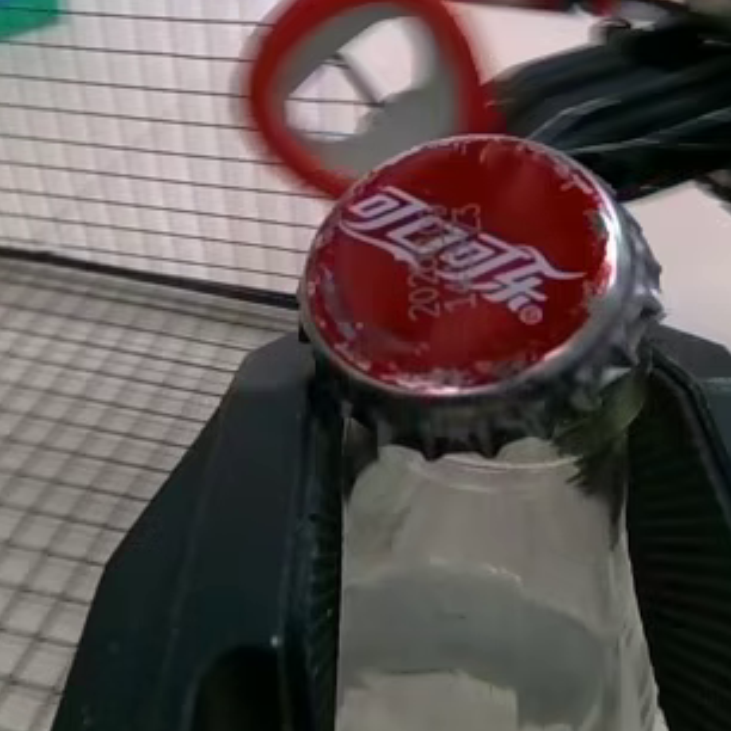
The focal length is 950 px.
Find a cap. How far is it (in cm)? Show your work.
Position in the image: (478, 283)
Edges: (344, 387), (610, 196)
Size in pixels = sqrt((610 - 344)^2 + (387 - 196)^2) = 327 px
Physical size: about 3.0 cm
Depth = focal length * physical size / size in pixels = 950 * 3.0 / 327 = 8.7 cm
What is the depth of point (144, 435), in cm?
29.9
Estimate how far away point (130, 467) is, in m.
0.288
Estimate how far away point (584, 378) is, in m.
0.076
